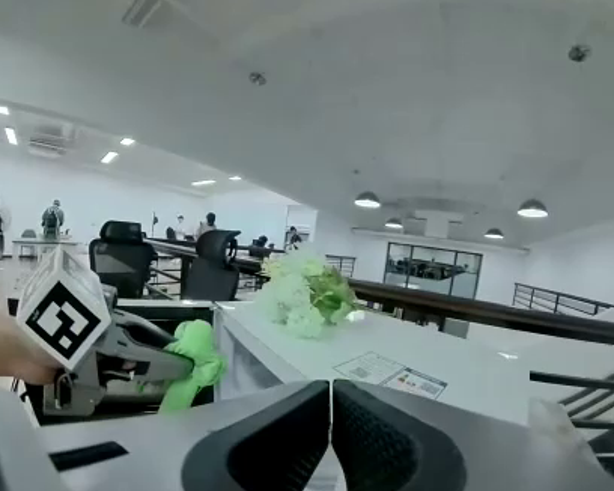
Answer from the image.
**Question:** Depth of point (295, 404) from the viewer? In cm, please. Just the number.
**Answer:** 7

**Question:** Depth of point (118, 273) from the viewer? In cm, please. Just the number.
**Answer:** 150

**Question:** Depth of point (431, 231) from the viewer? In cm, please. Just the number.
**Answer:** 565

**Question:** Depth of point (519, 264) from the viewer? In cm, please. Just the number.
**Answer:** 469

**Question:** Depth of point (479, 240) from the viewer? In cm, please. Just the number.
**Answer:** 528

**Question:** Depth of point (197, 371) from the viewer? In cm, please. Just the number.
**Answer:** 26

